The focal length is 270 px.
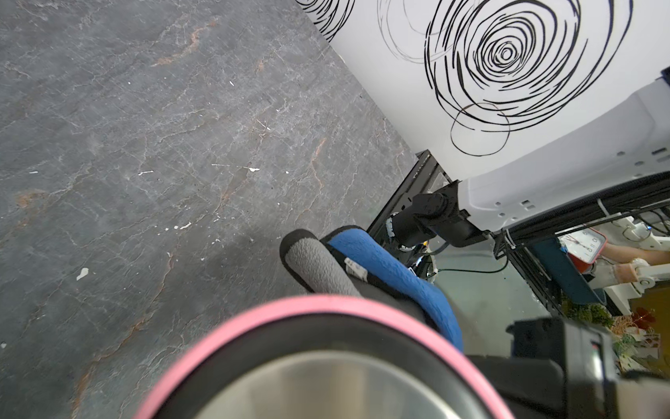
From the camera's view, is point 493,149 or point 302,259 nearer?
point 302,259

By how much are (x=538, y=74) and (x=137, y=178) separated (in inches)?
27.75

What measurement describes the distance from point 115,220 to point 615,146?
0.492 m

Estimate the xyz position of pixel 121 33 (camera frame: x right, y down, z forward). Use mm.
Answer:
(-293, -225, 346)

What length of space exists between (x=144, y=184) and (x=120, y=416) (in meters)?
0.209

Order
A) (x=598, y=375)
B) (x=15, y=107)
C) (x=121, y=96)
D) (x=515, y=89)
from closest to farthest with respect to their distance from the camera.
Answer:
1. (x=598, y=375)
2. (x=15, y=107)
3. (x=121, y=96)
4. (x=515, y=89)

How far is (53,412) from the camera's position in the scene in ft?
0.621

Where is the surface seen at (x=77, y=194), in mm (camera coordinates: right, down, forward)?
(-259, -14, 250)

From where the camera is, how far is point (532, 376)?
0.148 m

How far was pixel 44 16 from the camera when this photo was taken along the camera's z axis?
0.971ft

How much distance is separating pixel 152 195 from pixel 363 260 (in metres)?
0.251

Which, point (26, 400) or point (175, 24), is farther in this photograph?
point (175, 24)

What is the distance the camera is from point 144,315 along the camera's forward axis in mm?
246

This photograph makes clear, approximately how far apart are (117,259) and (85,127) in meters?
0.148

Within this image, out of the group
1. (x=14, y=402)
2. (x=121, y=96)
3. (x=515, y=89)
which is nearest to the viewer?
(x=14, y=402)

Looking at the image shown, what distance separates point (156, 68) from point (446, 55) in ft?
1.863

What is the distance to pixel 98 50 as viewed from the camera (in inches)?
12.53

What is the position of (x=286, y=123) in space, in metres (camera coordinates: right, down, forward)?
(-0.087, -0.140, 0.465)

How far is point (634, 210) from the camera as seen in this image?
0.548 m

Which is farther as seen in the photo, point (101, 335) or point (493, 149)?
point (493, 149)

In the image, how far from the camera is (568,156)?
0.977 feet

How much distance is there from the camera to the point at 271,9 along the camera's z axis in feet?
1.890

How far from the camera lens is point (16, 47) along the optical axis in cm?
26.7
